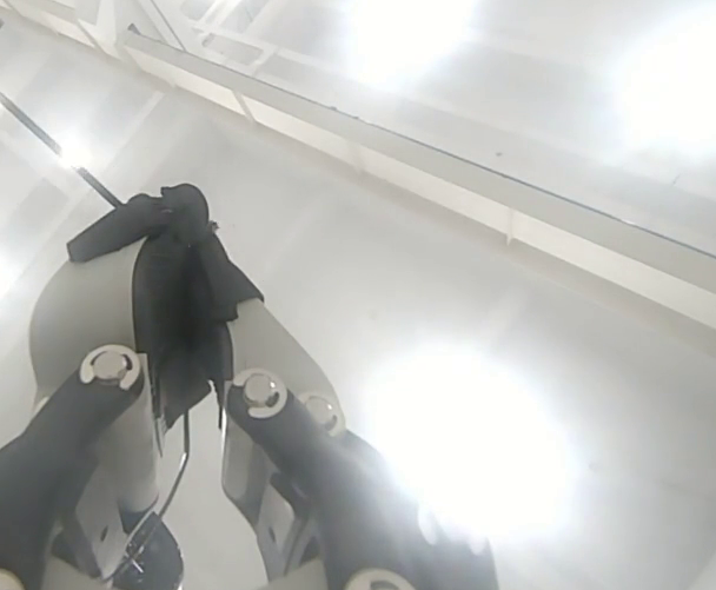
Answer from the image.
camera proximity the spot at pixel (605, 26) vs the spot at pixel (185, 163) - The spot at pixel (605, 26).
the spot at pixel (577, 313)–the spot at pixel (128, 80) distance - 4.65 metres.
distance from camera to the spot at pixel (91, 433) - 0.08 metres.
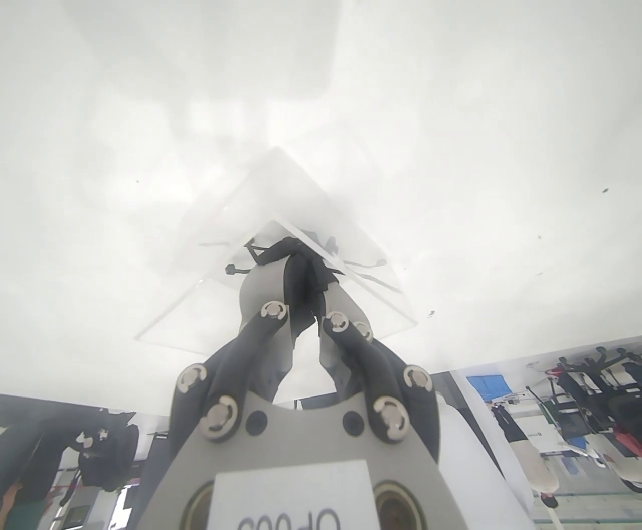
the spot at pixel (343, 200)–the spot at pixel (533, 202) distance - 0.10 metres.
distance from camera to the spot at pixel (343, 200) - 0.11 metres.
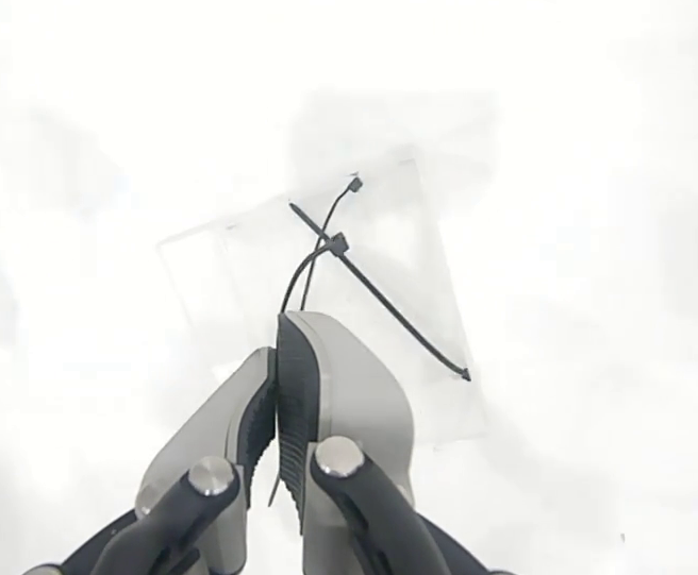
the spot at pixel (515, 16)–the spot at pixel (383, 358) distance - 0.12 metres.
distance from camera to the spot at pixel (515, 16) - 0.16 metres.
